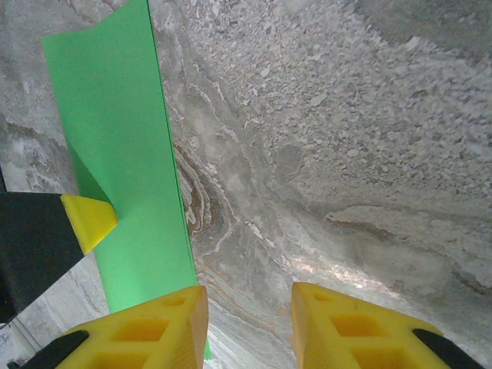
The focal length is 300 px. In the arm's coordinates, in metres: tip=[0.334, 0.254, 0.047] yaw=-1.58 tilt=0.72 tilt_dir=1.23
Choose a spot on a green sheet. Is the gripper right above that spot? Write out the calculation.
Green sheet: pixel (103, 65)
Spot straight below the gripper: (300, 262)
Error right in the image ≈ -0.127 m
Error up in the image ≈ 0.086 m
Image right, in the arm's axes = (cos(yaw), sin(yaw)) = (cos(-1.58), sin(-1.58)) = (-0.009, -1.000)
Image up, in the arm's axes = (-sin(yaw), cos(yaw)) = (1.000, -0.009)
Move = error right × image right + error up × image up = -0.127 × (-0.009, -1.000) + 0.086 × (1.000, -0.009) = (0.087, 0.126) m
Target = tip + move = (0.334, 0.254) + (0.087, 0.126) = (0.421, 0.380) m
Length of the move = √(0.087² + 0.126²) = 0.153 m
Lined up (within 0.02 m)? 0.153 ≥ 0.02, so no
